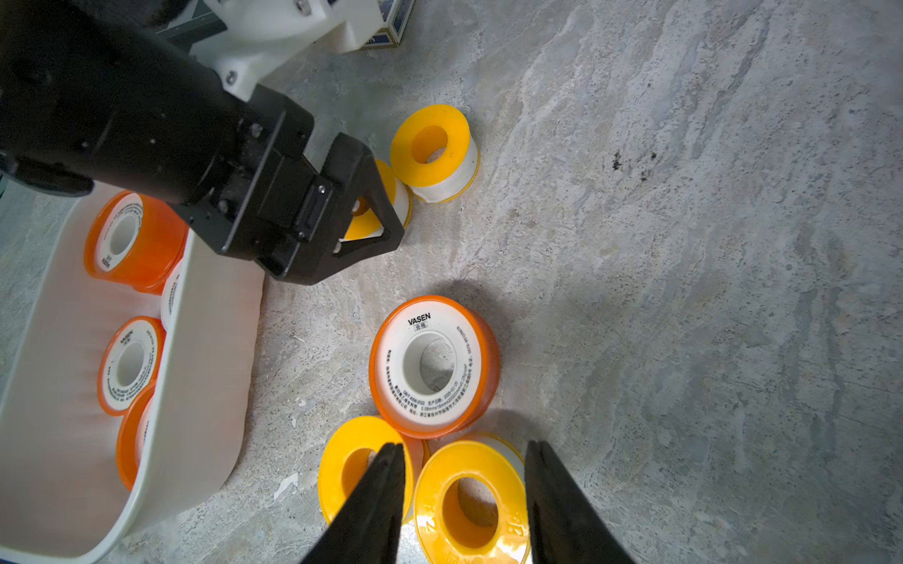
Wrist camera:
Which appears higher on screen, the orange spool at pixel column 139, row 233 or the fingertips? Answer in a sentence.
The orange spool at pixel column 139, row 233 is higher in the shot.
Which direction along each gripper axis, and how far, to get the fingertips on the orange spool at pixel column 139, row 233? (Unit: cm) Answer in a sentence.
Travel 23.2 centimeters to the left, 1.3 centimeters up and 15.4 centimeters forward.
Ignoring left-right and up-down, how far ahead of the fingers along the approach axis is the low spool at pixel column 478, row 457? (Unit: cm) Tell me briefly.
3.6 centimeters forward.
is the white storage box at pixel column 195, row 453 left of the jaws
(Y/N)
Y.
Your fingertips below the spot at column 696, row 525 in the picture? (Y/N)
N.
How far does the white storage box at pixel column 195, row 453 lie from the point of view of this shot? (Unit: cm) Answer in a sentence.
I'd say 18.2 centimeters.
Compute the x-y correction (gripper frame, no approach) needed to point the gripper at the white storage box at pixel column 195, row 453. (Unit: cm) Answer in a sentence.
The sideways and vertical offset from the gripper's axis to the white storage box at pixel column 195, row 453 is 15.2 centimeters to the left and 7.7 centimeters down.
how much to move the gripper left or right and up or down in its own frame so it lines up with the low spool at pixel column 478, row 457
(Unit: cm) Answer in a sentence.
The alignment correction needed for the low spool at pixel column 478, row 457 in the gripper frame is 0.9 centimeters to the right and 4.9 centimeters down.
